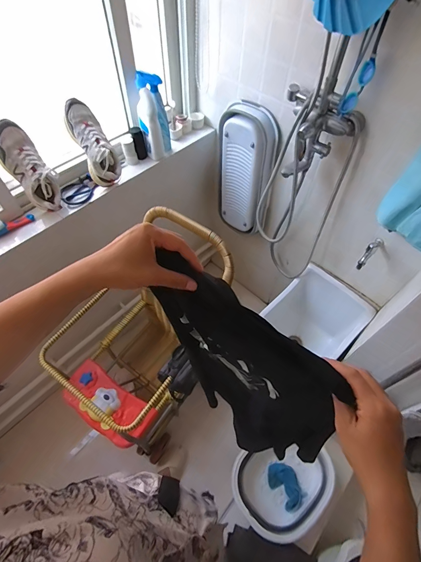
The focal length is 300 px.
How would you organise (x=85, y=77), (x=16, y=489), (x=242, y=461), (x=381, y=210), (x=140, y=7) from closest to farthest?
(x=16, y=489) < (x=381, y=210) < (x=140, y=7) < (x=85, y=77) < (x=242, y=461)

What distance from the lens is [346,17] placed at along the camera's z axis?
633mm

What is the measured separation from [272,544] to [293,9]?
5.407 feet

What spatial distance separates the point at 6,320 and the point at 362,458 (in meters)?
0.388

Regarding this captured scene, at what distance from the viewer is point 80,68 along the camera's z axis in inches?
39.28

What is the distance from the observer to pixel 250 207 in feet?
3.987

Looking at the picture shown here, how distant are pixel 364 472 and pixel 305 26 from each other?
0.975 metres

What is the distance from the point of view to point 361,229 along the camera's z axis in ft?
3.394

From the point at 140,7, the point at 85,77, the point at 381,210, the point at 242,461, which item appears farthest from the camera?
the point at 242,461

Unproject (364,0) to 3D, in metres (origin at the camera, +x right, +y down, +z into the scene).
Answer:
(0.301, -0.548, 0.595)

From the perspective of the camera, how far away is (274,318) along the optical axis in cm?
123.4

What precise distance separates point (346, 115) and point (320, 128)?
6.5cm

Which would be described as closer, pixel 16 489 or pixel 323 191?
pixel 16 489

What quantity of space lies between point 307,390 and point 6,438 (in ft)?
4.658

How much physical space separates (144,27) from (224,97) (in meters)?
0.324

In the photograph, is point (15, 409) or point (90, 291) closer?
point (90, 291)

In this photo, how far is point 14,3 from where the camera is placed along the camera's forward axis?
75.4 centimetres

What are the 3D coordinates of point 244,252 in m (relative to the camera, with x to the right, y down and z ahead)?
(0.177, -0.150, 1.593)

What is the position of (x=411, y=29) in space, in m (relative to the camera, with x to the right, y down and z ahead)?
(0.420, -0.526, 0.636)

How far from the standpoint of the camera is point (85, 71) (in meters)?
1.013

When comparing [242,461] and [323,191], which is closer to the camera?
[323,191]

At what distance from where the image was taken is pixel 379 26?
637 millimetres

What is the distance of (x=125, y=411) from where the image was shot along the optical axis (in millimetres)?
953
